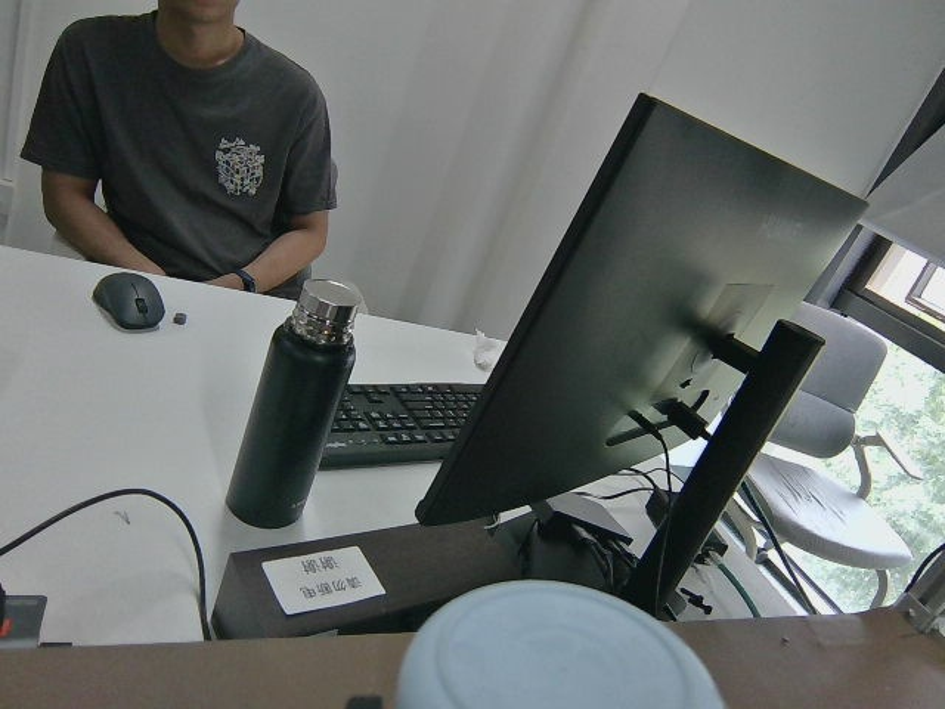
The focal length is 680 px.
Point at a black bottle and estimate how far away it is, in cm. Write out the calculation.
Pixel: (310, 361)
Edges: (256, 392), (332, 415)
Size in the image = sqrt((332 - 256)^2 + (415 - 392)^2) = 79 px
True size ≈ 6.5 cm
Depth = focal length * true size / size in the image = 680 * 6.5 / 79 = 55.9 cm
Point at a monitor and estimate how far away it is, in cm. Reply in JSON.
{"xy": [697, 240], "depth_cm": 47.0}
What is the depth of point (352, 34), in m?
2.022
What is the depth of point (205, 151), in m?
1.194
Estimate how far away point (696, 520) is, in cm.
61.6
